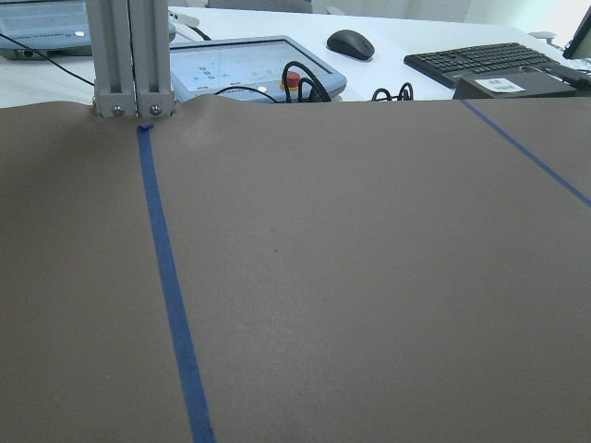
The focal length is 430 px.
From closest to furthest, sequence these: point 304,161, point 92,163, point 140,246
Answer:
1. point 140,246
2. point 92,163
3. point 304,161

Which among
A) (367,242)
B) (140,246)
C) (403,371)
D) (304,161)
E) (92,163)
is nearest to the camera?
(403,371)

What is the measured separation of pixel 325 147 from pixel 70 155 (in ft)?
0.729

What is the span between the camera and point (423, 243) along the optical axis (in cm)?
33.0

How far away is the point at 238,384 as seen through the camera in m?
0.224

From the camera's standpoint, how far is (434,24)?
1.121 metres

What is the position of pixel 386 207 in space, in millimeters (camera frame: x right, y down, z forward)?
(76, -13, 357)

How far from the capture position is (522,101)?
574 millimetres

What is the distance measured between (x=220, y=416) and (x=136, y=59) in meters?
0.290

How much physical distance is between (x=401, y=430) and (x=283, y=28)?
89.4 centimetres

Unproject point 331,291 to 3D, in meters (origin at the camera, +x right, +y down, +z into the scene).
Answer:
(0.023, 0.044, 0.280)

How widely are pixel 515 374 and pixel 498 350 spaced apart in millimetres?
17

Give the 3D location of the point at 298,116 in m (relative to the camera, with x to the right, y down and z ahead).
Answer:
(0.003, -0.112, 0.450)

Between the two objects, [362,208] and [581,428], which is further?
[362,208]

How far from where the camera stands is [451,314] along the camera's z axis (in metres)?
0.281

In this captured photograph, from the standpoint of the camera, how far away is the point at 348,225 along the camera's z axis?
33.2cm

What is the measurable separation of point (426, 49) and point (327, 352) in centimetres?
89.6

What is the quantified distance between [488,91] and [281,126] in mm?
413

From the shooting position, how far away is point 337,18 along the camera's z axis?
1.035 m

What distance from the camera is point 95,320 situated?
23.9 cm

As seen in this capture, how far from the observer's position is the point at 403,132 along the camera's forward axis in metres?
0.458

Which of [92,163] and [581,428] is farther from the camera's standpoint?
[92,163]

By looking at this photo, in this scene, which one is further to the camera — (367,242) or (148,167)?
(148,167)
